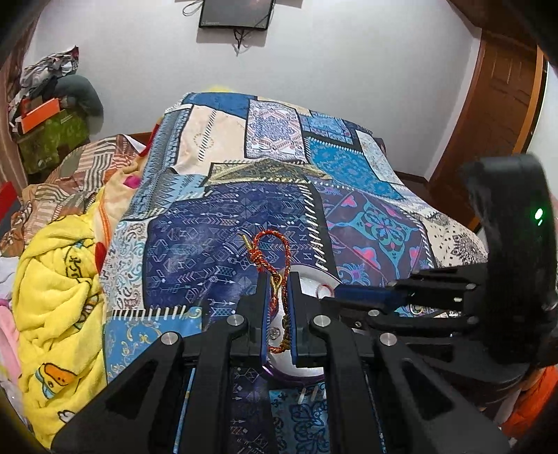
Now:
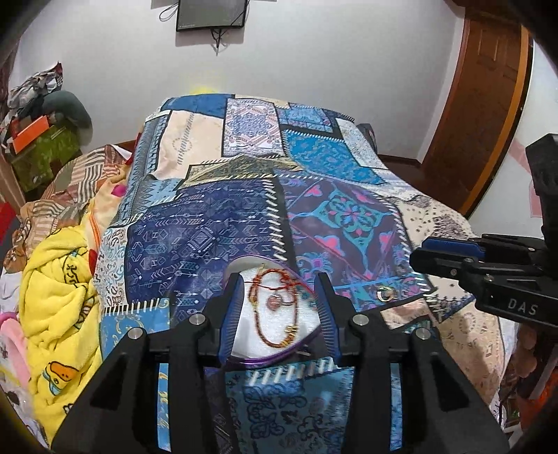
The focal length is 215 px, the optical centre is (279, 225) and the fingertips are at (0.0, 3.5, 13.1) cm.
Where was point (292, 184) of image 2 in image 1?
[328, 192]
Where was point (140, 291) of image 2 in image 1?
[161, 296]
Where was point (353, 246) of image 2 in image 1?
[387, 259]
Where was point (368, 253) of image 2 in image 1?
[400, 267]
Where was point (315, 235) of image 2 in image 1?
[353, 246]
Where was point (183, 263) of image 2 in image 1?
[220, 267]
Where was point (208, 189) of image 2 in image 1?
[243, 189]
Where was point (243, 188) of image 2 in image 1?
[280, 192]
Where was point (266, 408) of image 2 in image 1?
[314, 425]
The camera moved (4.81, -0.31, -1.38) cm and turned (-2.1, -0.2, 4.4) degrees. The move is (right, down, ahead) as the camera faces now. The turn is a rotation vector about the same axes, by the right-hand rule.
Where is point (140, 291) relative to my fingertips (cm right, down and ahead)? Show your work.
Match in image 1: (161, 296)
Lens distortion: too large to triangulate
Depth ≈ 19.6 cm
Right of the camera ≈ -15.8 cm
Down from the camera ≈ 7.5 cm
From the fingertips = (right, down, depth) - fingertips = (-15.8, 7.5, 19.6) - (0.0, 3.5, 13.1) = (-15.8, 4.0, 6.5) cm
Is that point where the fingertips would close? no
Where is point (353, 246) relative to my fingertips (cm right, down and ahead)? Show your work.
Match in image 1: (387, 259)
Lens distortion: too large to triangulate
Depth ≈ 26.4 cm
Right of the camera ≈ 9.4 cm
Down from the camera ≈ 2.7 cm
From the fingertips = (right, down, depth) - fingertips = (9.4, 2.7, 26.4) - (0.0, 3.5, 13.1) = (9.4, -0.8, 13.3) cm
Is that point where the fingertips would close? no
